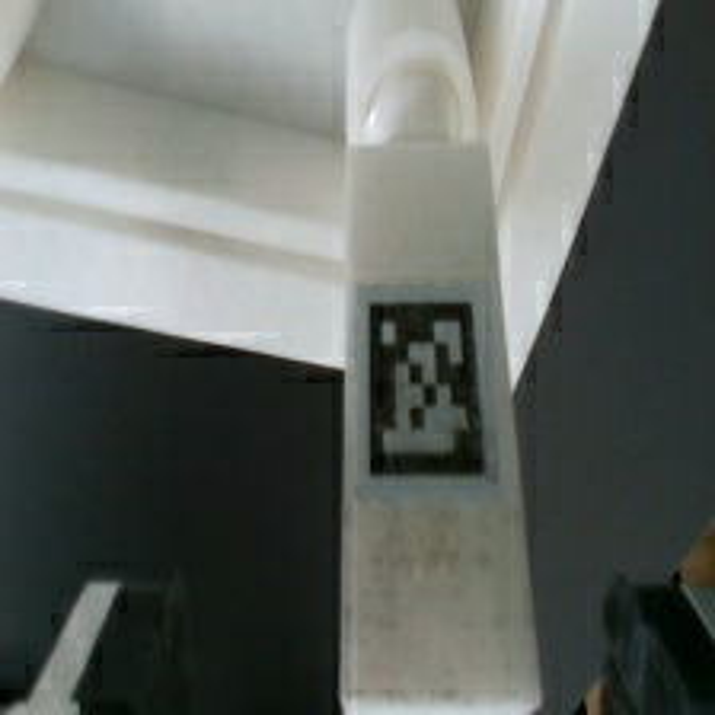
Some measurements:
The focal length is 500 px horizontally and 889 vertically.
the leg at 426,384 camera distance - 9.4 cm
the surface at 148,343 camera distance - 19.3 cm
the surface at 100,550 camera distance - 25.2 cm
